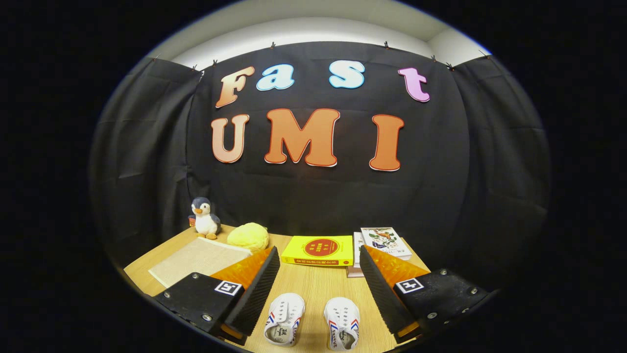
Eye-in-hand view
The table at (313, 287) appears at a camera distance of 39.0 centimeters.
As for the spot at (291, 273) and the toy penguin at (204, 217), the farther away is the toy penguin at (204, 217).
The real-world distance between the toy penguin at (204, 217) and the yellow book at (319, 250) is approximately 53.9 centimeters.
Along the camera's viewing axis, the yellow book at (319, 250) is 51.8 centimeters out.
